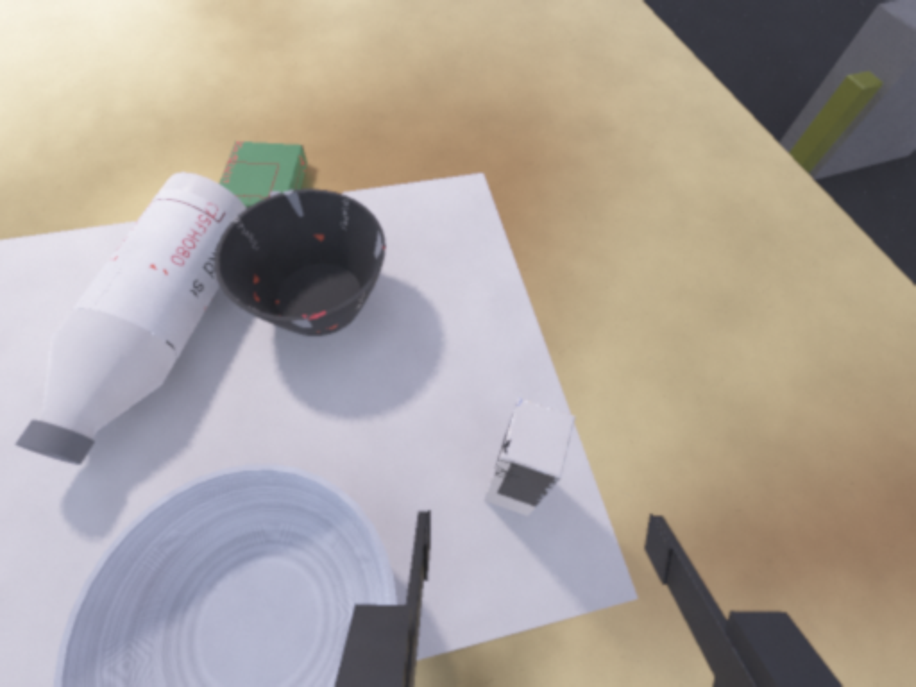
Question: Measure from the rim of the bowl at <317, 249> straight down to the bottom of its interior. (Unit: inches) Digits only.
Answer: 2.0

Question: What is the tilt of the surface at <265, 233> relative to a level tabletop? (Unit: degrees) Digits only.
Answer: 70

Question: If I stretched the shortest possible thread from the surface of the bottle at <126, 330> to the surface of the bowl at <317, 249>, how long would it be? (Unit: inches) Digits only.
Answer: 0.5

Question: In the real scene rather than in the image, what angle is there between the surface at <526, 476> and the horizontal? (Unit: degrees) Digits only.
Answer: 90

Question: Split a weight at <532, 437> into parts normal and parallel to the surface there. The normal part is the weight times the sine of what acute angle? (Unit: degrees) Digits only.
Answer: 90

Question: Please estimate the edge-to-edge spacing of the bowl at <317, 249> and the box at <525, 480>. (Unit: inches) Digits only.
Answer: 4.4

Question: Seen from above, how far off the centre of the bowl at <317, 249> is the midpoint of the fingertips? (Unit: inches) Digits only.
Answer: 8.1

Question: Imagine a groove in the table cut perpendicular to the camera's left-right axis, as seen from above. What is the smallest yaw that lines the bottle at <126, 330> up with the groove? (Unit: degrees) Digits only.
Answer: 10

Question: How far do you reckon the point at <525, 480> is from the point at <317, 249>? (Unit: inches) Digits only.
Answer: 8.7

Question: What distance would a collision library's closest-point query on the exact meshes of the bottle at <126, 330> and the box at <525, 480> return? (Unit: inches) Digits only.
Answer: 7.7

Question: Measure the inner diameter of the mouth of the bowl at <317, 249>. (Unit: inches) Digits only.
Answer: 3.8

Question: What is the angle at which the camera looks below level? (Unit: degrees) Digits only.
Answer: 61

